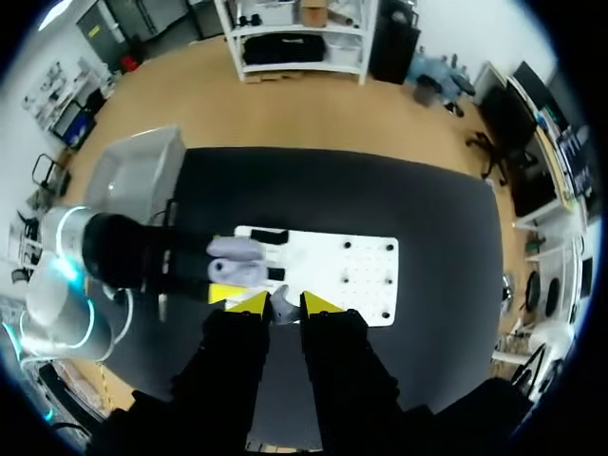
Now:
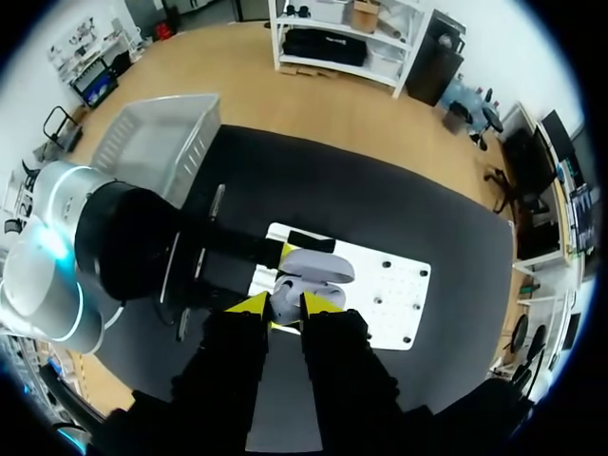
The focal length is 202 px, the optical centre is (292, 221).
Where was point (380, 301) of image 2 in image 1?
[347, 280]
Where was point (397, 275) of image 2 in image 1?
[361, 253]
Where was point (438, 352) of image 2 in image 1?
[427, 324]
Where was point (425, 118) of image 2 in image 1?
[395, 98]
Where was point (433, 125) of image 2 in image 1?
[405, 103]
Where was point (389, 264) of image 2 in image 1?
[349, 244]
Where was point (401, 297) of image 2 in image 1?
[370, 274]
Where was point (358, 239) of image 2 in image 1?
[320, 227]
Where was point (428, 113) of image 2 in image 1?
[398, 92]
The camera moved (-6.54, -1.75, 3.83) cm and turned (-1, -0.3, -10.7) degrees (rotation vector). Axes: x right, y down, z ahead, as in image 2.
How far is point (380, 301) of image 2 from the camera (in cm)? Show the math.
Match in image 1: (347, 280)
Lens distortion: too large to triangulate
Depth ≈ 27.7 cm
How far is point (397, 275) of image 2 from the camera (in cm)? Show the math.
Match in image 1: (361, 253)
Lens distortion: too large to triangulate
Depth ≈ 29.4 cm
